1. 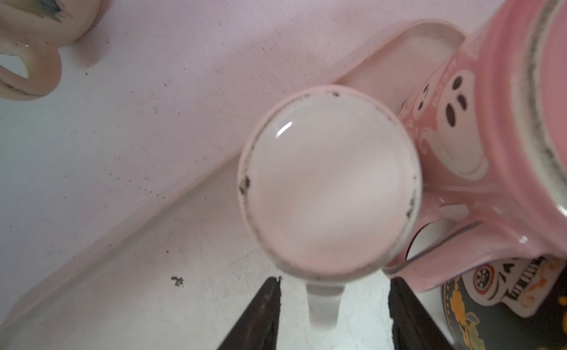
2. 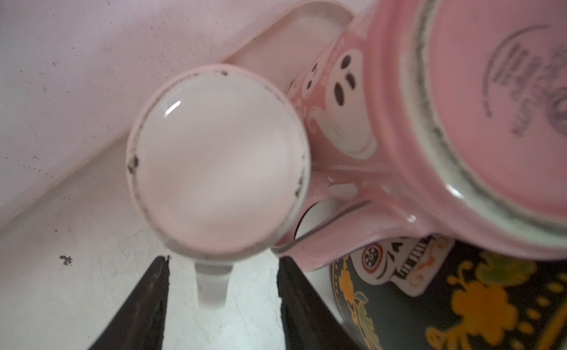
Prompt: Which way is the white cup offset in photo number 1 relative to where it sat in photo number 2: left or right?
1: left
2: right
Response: 2

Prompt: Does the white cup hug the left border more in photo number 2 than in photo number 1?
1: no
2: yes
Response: 2

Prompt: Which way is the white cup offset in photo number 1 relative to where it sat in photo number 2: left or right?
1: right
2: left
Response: 1

